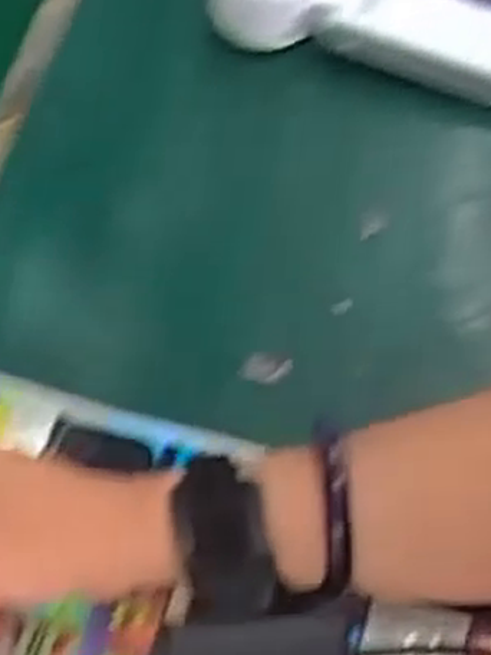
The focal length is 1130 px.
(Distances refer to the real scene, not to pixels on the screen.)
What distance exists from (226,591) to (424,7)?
0.32 metres

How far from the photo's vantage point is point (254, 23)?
0.59m

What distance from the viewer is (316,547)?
16.82 inches

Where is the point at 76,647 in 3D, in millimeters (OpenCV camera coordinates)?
(-69, 131, 458)

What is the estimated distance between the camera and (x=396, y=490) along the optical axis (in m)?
0.43

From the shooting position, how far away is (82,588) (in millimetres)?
426

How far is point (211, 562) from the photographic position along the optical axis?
42.9 centimetres

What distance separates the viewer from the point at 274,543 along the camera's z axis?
1.396ft

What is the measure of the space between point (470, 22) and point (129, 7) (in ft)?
0.61

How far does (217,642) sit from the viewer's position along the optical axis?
0.43m

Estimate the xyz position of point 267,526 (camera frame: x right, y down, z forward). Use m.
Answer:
(0.008, 0.075, 0.424)

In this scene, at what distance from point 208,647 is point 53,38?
0.36 m

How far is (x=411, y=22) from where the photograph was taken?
57.7 cm

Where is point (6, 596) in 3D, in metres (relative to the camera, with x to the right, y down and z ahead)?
(-0.090, 0.101, 0.418)

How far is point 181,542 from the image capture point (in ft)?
1.39

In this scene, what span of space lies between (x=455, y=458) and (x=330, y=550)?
2.31 inches

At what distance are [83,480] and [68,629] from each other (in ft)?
0.22
